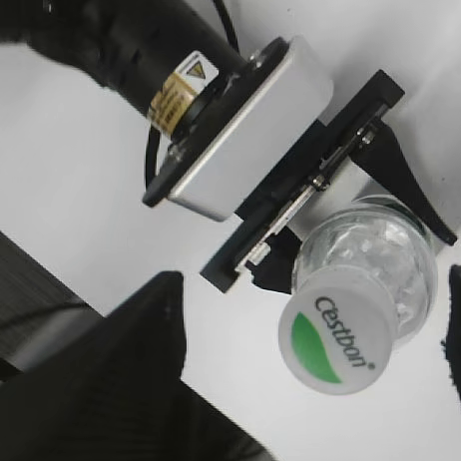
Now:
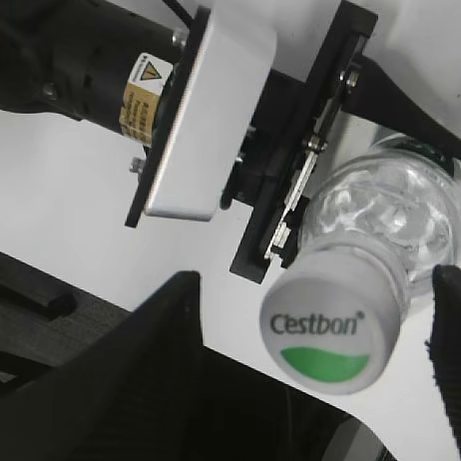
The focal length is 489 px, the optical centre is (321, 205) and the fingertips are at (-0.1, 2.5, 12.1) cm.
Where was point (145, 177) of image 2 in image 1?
[180, 166]
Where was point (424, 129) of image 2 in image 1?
[415, 197]
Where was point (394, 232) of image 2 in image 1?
[385, 275]
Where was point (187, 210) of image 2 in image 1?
[208, 206]
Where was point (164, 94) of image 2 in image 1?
[204, 95]
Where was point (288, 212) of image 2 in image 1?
[271, 234]
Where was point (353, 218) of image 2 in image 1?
[352, 255]
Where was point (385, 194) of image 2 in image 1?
[381, 242]
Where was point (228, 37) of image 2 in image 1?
[301, 74]
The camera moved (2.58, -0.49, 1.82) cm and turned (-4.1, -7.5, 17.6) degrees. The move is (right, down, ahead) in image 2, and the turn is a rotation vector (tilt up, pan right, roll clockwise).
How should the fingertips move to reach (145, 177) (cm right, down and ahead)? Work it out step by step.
Same point in image 1: (180, 166)
Lens distortion: small
Corrected for the turn = (180, 166) rotated by (4.1, 7.5, -17.6) degrees = (235, 167)
Shift in x = 235 - 145 = 90 px
Pixels from centre = 235 - 321 = -86 px
Depth = (focal length * move right - pixels from centre * move ahead) / shift = (489 * 2.58 - (-86) * 1.82) / 90 = (1261.62 - (-156.52)) / 90 = 1418.14 / 90 = 15.8 cm
Right of the camera = (x - centre x) * depth / focal length = (145 - 321) * 15.8 / 489 = -5.7 cm
Down from the camera = (y - centre y) * depth / focal length = (177 - 205) * 15.8 / 489 = -0.9 cm
From the fingertips = (right, down, depth) - fingertips = (-5.7, -0.9, 15.8) - (-0.1, 2.5, 12.1) = (-5.6, -3.4, 3.7) cm
Is that point where the fingertips would close? no
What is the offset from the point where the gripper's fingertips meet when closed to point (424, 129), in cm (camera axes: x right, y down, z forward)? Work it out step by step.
Same point in image 1: (415, 197)
Lens distortion: small
Corrected for the turn = (415, 197) rotated by (4.1, 7.5, -17.6) degrees = (471, 122)
Shift in x = 471 - 424 = 47 px
Pixels from centre = 471 - 321 = 150 px
Depth = (focal length * move right - pixels from centre * move ahead) / shift = (489 * 2.58 - 150 * 1.82) / 47 = (1261.62 - 273) / 47 = 988.62 / 47 = 21.0 cm
Right of the camera = (x - centre x) * depth / focal length = (424 - 321) * 21.0 / 489 = 4.4 cm
Down from the camera = (y - centre y) * depth / focal length = (129 - 205) * 21.0 / 489 = -3.3 cm
From the fingertips = (right, down, depth) - fingertips = (4.4, -3.3, 21.0) - (-0.1, 2.5, 12.1) = (4.5, -5.8, 8.9) cm
Is that point where the fingertips would close? no
